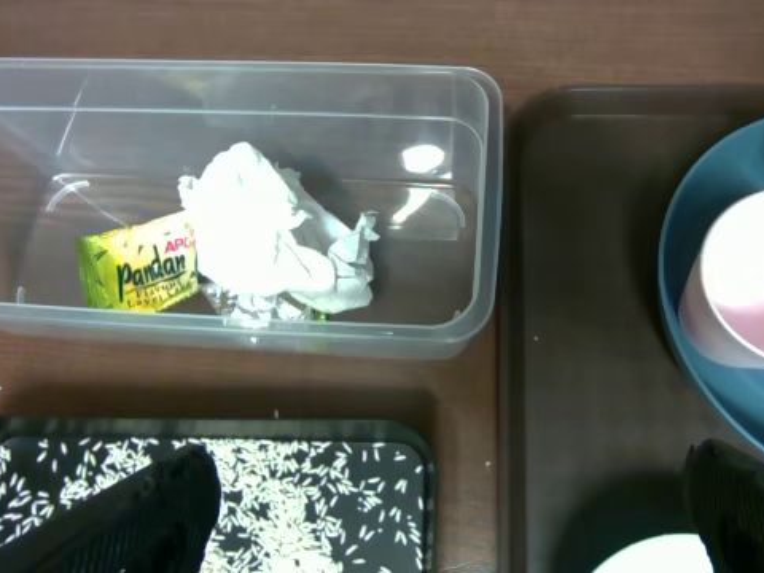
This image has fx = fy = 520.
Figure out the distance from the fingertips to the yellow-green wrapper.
11.3 inches.
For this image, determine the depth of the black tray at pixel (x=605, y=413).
11.1 inches.
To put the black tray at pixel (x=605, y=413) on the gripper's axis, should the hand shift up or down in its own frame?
Down.
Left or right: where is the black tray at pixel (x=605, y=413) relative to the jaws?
Right.
